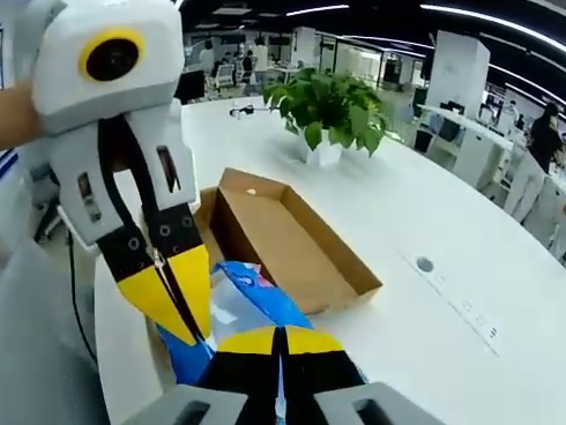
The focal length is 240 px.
Query: Give me the range from the camera to the point at (x=174, y=122). Measure in cm.
Result: 11.3
Query: Camera-to-point at (x=341, y=187) range? Measure in cm.
Result: 64.0
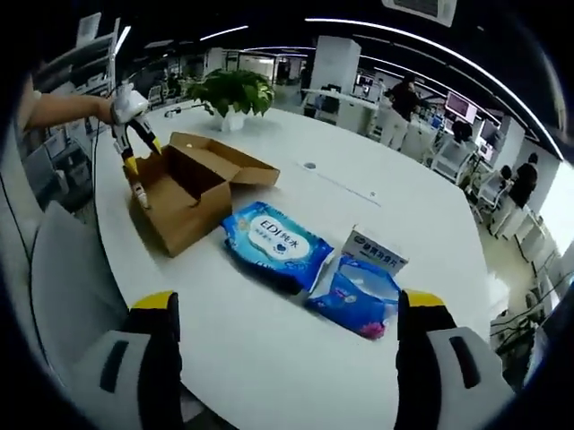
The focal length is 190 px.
Query: Give me the range from the camera to the point at (x=362, y=188). Measure in cm.
Result: 52.1
Query: Camera-to-point at (x=219, y=316) range? Measure in cm.
Result: 22.9
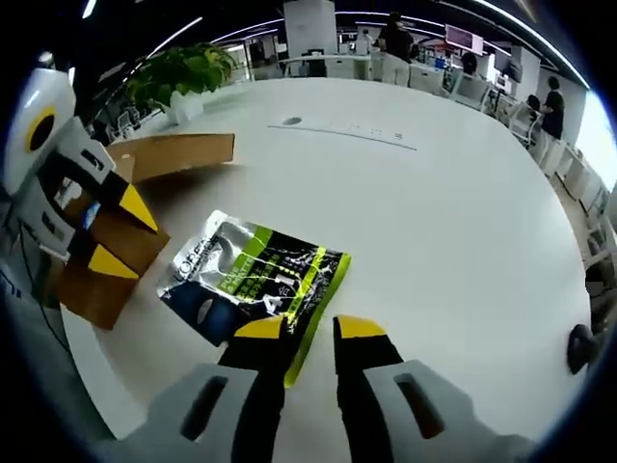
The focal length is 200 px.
Query: Give me the range from the camera to the point at (x=203, y=262). Measure in cm.
Result: 17.9
Query: Camera-to-point at (x=351, y=208) range? Measure in cm.
Result: 21.0
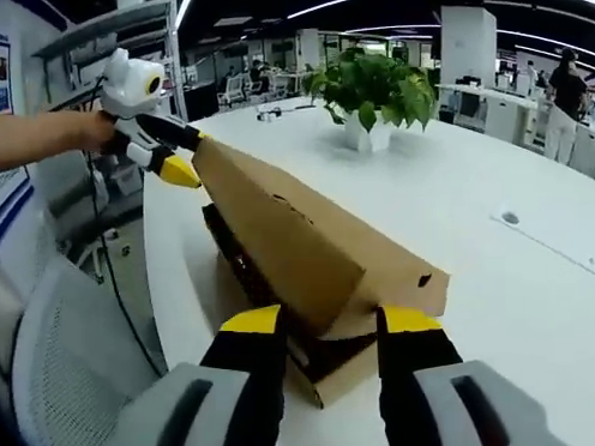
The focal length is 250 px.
Query: Give me the range from the camera to the point at (x=186, y=142). Measure in cm.
Result: 30.8
Query: Camera-to-point at (x=472, y=121) range? Measure in cm.
Result: 322.8
